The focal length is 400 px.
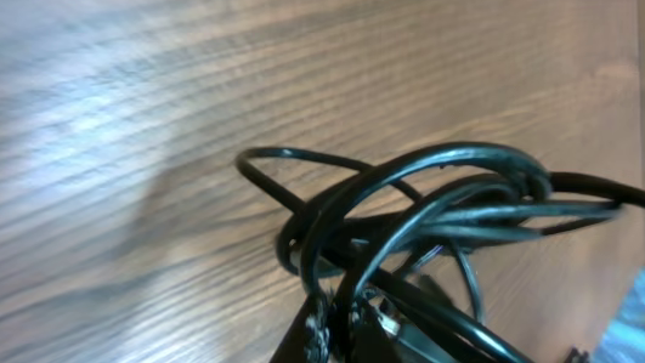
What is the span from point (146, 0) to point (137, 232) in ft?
0.338

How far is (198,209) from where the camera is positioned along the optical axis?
7.74 inches

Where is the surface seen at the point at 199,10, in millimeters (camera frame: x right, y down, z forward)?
(-59, -83, 191)

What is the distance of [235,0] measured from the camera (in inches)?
7.95

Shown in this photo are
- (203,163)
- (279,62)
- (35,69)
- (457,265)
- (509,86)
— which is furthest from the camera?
(509,86)

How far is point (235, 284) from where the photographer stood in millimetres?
211

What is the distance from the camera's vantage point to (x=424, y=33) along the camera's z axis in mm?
297

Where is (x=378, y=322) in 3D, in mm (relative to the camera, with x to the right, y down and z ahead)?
(11, 28, 77)

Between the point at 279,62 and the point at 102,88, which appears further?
the point at 279,62

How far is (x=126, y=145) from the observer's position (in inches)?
6.91

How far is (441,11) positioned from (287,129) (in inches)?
7.01

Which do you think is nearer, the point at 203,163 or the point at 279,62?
the point at 203,163

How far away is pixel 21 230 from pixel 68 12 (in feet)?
0.284

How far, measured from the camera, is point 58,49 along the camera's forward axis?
15.8cm

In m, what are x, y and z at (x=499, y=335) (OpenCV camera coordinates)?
(0.184, 0.159, 0.399)

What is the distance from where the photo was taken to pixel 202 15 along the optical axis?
192 mm

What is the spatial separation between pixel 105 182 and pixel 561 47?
20.20 inches

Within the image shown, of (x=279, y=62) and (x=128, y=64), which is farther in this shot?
(x=279, y=62)

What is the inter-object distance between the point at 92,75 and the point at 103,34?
0.72 inches

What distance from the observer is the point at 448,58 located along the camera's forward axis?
0.318 metres

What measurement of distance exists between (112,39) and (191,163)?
62 mm

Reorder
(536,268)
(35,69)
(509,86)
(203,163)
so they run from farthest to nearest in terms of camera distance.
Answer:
(536,268), (509,86), (203,163), (35,69)

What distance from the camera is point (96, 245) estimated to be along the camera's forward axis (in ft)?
0.560
